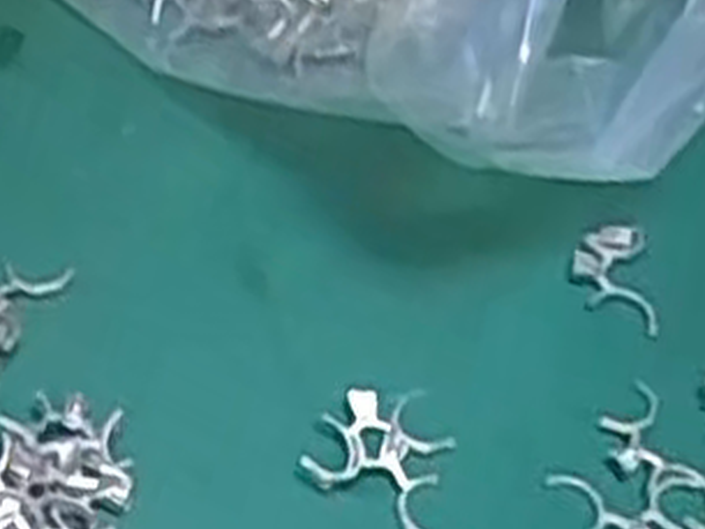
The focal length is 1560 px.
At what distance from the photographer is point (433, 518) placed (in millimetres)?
364

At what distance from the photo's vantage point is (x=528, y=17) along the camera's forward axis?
13.85 inches

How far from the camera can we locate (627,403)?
388mm

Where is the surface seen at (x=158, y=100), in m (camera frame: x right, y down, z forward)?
(-0.056, -0.047, 0.444)

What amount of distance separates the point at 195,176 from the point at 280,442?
0.088m

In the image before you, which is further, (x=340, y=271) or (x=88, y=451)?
(x=340, y=271)

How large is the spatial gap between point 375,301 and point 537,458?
59 millimetres

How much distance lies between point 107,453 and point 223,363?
4.1 cm

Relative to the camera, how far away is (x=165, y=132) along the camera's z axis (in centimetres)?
43.7

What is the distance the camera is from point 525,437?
380 millimetres

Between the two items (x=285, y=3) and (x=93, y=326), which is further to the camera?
(x=285, y=3)

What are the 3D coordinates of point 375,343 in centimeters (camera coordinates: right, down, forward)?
(0.6, 1.9, 39.2)

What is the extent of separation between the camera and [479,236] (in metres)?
0.421

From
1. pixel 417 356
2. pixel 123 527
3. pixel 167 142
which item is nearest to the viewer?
pixel 123 527

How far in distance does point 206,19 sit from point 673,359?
0.171 meters

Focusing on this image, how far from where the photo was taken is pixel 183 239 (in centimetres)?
41.4

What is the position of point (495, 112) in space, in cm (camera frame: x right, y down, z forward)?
(3.2, -3.5, 35.8)

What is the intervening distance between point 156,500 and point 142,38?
6.25 inches

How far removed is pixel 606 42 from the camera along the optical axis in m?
0.454

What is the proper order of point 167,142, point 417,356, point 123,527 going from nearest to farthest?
point 123,527
point 417,356
point 167,142

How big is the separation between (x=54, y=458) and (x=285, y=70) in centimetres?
14.2

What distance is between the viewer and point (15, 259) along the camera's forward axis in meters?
0.403

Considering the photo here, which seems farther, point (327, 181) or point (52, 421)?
point (327, 181)
